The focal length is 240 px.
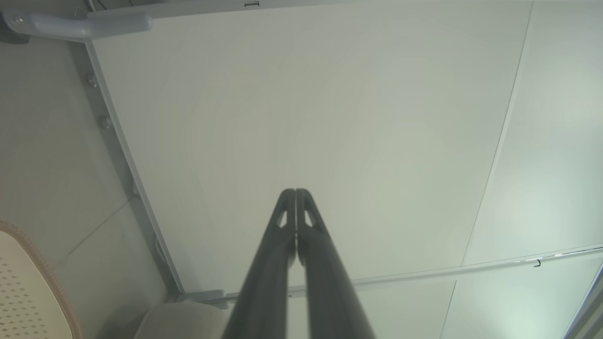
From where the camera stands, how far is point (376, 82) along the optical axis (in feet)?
2.087

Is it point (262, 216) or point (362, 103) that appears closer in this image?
point (362, 103)

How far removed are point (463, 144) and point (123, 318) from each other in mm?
1136

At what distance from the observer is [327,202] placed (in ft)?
2.623

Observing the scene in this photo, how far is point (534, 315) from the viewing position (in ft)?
3.569

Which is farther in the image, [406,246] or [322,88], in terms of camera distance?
[406,246]

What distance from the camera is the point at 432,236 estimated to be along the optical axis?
883 millimetres

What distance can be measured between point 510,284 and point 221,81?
1341mm

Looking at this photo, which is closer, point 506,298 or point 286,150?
point 286,150

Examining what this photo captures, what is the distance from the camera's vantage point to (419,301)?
39.44 inches

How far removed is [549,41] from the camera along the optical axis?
60.3cm

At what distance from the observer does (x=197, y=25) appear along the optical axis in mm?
557

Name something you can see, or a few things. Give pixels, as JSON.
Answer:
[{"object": "basket", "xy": [16, 285]}]

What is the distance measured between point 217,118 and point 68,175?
1.235 feet

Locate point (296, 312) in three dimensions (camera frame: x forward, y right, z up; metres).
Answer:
(1.017, -0.021, -0.602)

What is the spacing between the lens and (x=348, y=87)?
640 millimetres

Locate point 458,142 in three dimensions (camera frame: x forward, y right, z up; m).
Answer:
(0.723, 0.474, 0.081)

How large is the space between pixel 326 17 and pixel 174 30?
0.369m
